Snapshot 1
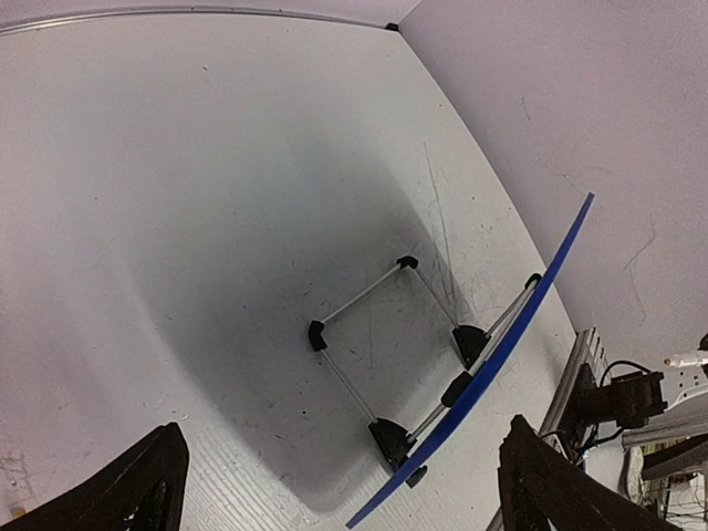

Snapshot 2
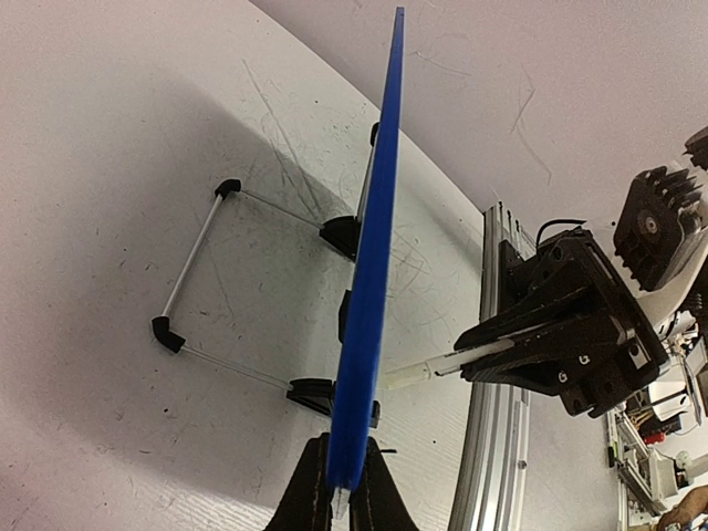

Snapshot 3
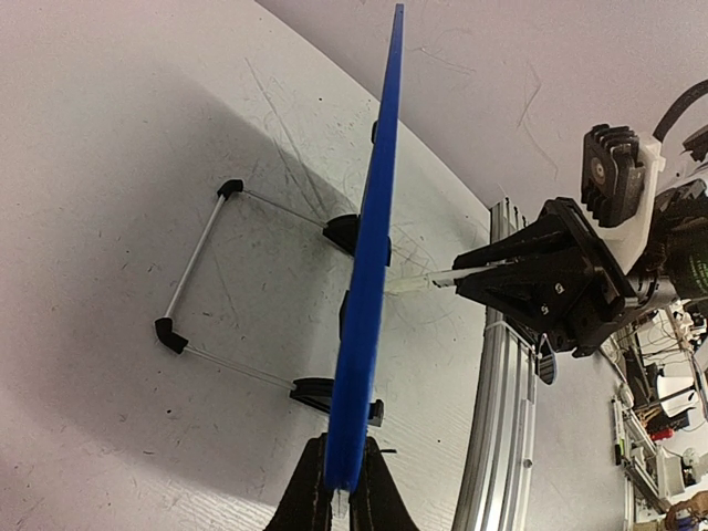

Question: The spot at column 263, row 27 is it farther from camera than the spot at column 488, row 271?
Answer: Yes

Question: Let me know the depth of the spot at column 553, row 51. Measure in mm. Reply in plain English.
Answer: The photo places the spot at column 553, row 51 at a depth of 482 millimetres.

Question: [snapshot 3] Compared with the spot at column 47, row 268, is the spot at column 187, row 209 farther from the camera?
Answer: Yes

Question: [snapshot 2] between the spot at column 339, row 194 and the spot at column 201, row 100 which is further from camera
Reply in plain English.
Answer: Of the spot at column 339, row 194 and the spot at column 201, row 100, the one sitting further away is the spot at column 339, row 194.

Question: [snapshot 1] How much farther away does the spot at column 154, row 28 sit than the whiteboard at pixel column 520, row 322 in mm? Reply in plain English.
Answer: Along the optical axis, the spot at column 154, row 28 is offset behind the whiteboard at pixel column 520, row 322 by 182 millimetres.

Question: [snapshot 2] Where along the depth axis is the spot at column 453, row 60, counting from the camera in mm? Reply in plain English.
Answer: The depth of the spot at column 453, row 60 is 542 millimetres.

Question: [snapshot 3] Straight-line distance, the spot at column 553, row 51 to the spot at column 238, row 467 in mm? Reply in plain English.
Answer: The distance of the spot at column 553, row 51 from the spot at column 238, row 467 is about 677 millimetres.

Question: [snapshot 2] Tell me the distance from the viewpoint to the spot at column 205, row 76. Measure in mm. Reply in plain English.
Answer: From the lens, the spot at column 205, row 76 is about 371 millimetres away.

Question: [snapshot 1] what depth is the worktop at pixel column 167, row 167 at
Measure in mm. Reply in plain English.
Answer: From the lens, the worktop at pixel column 167, row 167 is about 287 millimetres away.

